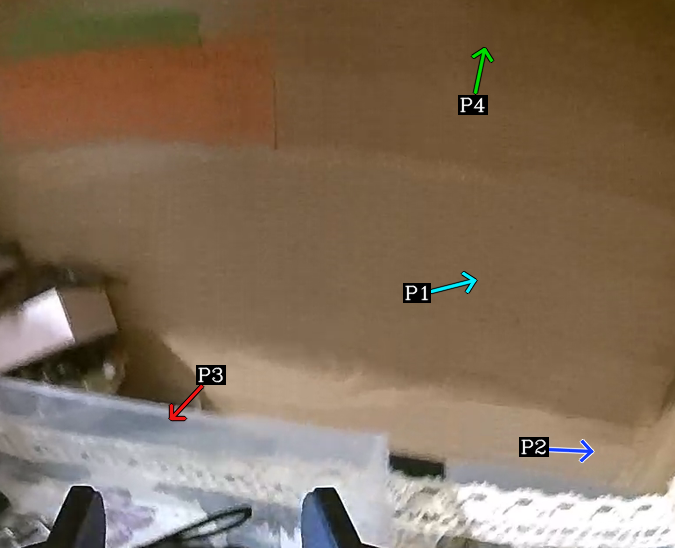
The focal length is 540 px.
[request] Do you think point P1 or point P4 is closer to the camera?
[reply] point P4
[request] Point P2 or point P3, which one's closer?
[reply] point P3
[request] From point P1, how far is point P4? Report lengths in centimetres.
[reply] 14.9 centimetres
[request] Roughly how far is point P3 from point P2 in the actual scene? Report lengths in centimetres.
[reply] 32.6 centimetres
